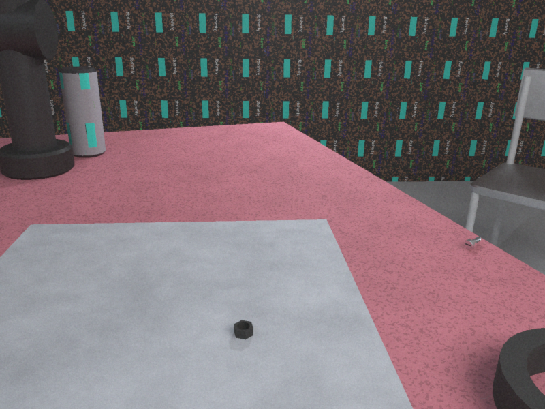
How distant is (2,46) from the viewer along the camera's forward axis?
1.978ft

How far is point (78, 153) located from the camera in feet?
2.460

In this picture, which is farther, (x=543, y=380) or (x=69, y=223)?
(x=69, y=223)

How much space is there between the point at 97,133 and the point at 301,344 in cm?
54.7

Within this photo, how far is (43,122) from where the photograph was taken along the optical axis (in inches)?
25.86

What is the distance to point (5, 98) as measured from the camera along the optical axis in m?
0.636

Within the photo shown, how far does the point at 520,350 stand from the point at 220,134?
70.0cm

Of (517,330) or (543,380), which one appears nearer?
(543,380)

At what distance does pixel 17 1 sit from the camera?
591mm

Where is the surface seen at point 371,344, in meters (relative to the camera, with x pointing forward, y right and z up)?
(0.340, 0.070, -0.099)

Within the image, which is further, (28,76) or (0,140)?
(0,140)

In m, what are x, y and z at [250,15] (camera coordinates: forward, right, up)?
(2.787, -0.128, 1.092)

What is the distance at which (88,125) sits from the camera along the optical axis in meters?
0.736

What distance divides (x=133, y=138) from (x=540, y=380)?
2.435ft

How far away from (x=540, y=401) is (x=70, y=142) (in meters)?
0.701

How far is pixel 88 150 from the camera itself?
749 millimetres

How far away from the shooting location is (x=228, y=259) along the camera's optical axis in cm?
45.4
